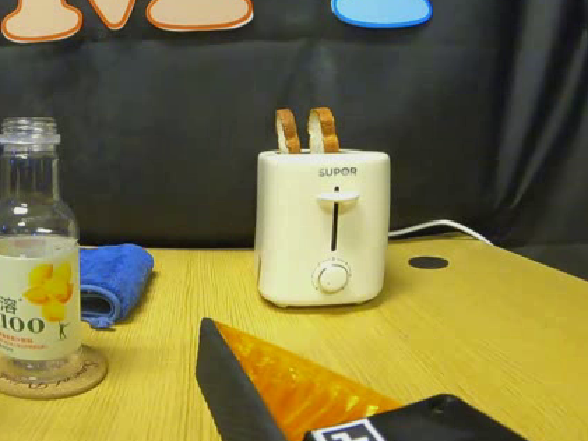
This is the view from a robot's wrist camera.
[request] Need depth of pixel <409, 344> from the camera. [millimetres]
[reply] Roughly 374 millimetres from the viewpoint.
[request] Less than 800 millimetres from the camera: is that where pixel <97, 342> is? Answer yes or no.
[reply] Yes.
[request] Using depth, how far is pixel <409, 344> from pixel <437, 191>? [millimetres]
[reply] The distance is about 387 millimetres.
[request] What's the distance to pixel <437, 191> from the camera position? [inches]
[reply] Its depth is about 27.6 inches.
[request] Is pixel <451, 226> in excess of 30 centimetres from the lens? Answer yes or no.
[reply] Yes.
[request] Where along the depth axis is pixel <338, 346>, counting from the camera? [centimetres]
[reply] Depth: 37.3 centimetres.
